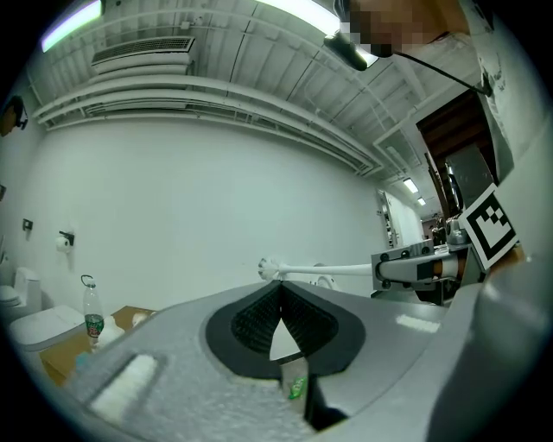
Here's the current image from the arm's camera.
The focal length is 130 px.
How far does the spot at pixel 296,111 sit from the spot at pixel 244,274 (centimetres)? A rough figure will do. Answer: approx 161 centimetres
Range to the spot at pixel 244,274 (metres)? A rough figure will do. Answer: Around 0.98 metres.
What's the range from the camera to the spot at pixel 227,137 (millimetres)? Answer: Looks like 1209 millimetres.
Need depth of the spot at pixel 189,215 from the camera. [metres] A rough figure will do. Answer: Estimated at 0.91 metres.
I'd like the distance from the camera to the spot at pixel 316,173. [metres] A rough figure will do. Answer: The depth is 1.64 metres.
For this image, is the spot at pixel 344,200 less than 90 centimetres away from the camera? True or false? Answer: False
